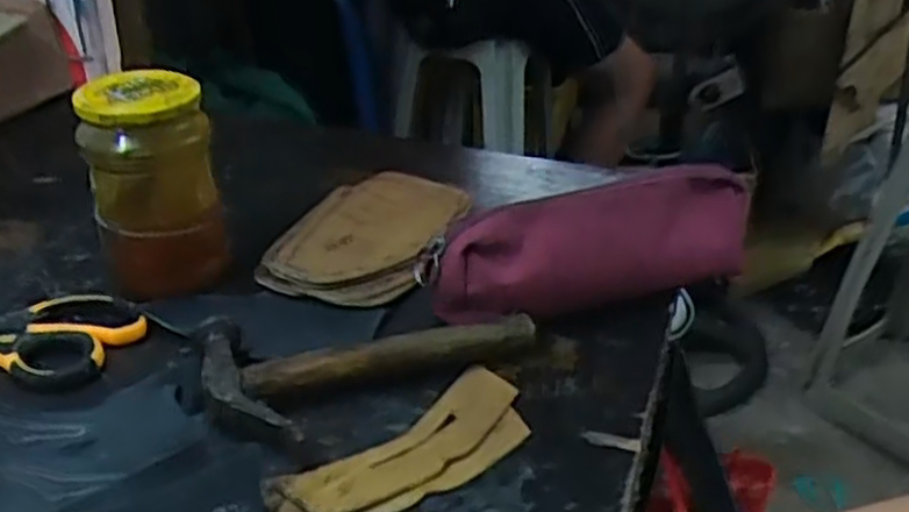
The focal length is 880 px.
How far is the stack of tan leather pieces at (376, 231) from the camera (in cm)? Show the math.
Opposite edges: (256, 281), (470, 198)
True size ≈ 16.6 cm
Size in the image = √((470 - 256)² + (281 - 198)²) = 230 px
Depth = focal length · true size / size in the image = 880 · 16.6 / 230 = 63.5 cm
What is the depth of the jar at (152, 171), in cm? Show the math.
Opposite edges: (127, 71), (183, 294)
True size ≈ 14.7 cm
Size in the image = √((183 - 127)² + (294 - 71)²) = 230 px
Depth = focal length · true size / size in the image = 880 · 14.7 / 230 = 56.2 cm
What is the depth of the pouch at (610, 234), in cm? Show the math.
Opposite edges: (434, 282), (748, 209)
True size ≈ 20.3 cm
Size in the image = √((748 - 434)² + (282 - 209)²) = 322 px
Depth = focal length · true size / size in the image = 880 · 20.3 / 322 = 55.5 cm
